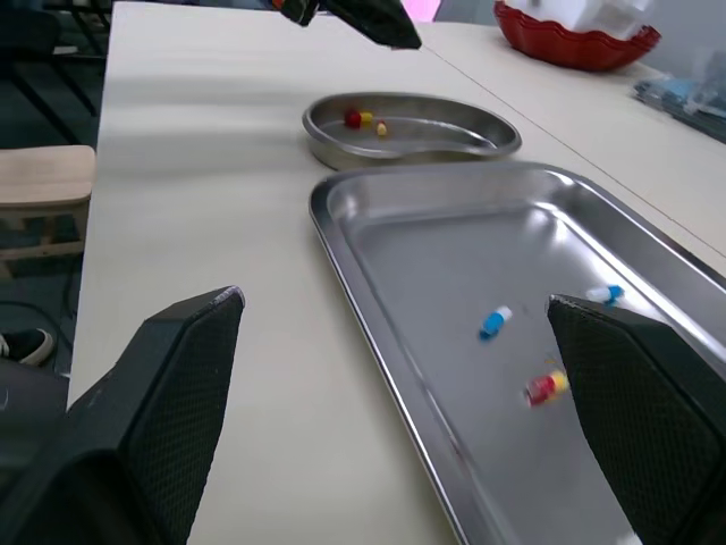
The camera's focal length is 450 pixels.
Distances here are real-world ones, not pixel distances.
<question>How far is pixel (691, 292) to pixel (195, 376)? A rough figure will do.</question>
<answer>Roughly 27 centimeters.</answer>
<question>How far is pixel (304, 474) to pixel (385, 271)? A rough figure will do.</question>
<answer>Roughly 12 centimeters.</answer>
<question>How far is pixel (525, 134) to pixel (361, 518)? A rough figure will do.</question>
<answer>Roughly 38 centimeters.</answer>
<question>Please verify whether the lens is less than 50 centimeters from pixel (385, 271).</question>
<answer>Yes.</answer>
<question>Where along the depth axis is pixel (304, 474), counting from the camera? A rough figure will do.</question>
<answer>Roughly 15 centimeters.</answer>
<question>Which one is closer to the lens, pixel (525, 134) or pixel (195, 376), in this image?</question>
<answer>Pixel (195, 376).</answer>
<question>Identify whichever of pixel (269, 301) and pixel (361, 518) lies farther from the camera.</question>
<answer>Pixel (269, 301).</answer>
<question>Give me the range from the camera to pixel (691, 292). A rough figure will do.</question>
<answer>Roughly 25 centimeters.</answer>
